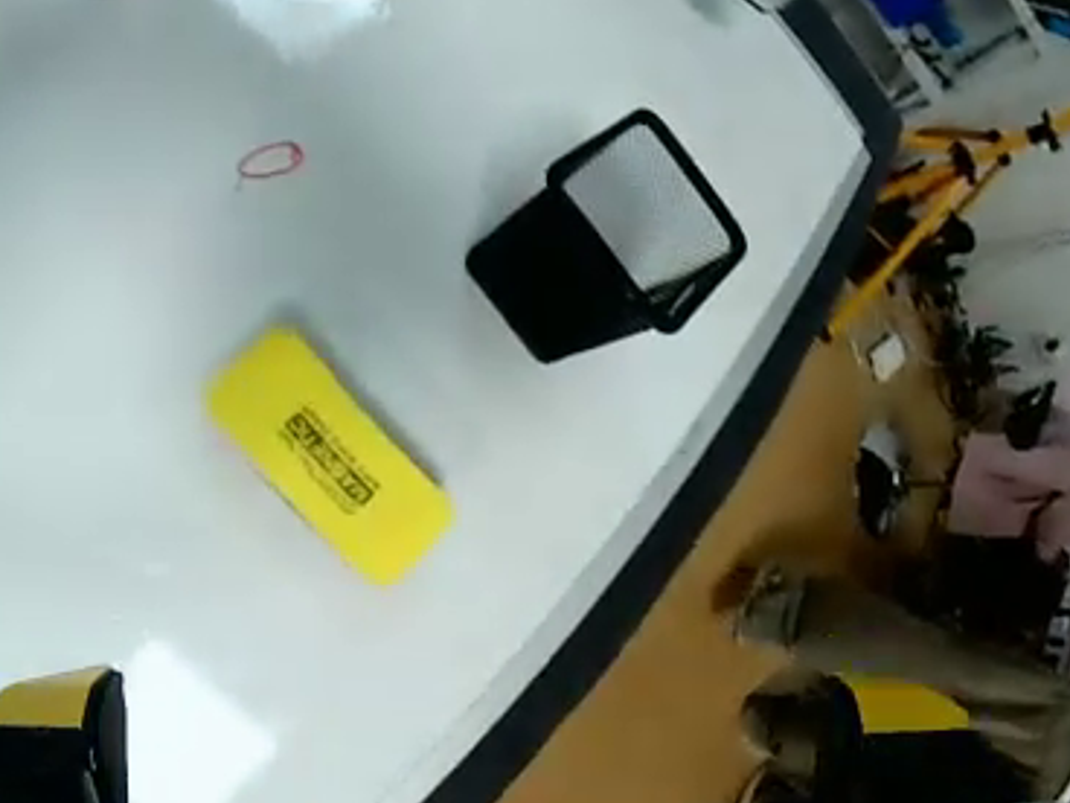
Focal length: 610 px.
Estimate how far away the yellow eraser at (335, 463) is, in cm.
25.0
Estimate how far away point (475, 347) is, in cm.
30.0
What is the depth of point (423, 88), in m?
0.305
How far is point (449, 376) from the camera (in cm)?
29.4
